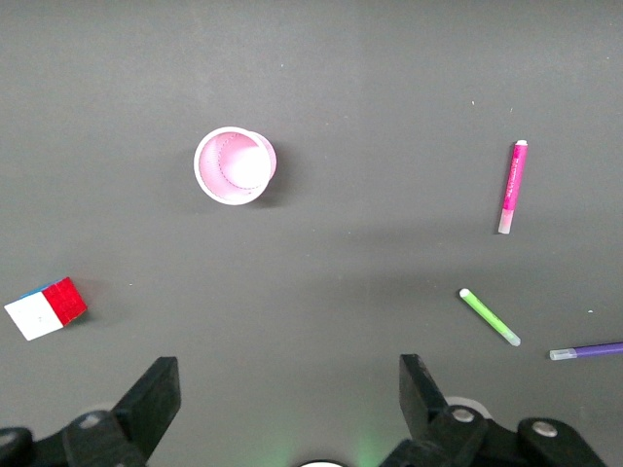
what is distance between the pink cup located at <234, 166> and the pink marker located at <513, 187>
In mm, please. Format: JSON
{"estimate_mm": 397}
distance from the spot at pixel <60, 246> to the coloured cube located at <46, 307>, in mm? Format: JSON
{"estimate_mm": 94}
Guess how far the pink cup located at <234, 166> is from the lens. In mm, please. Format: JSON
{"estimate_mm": 533}
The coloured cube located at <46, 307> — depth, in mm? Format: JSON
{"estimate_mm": 532}
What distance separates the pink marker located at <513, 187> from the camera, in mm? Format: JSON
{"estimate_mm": 533}
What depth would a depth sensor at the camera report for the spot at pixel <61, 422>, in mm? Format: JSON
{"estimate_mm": 656}
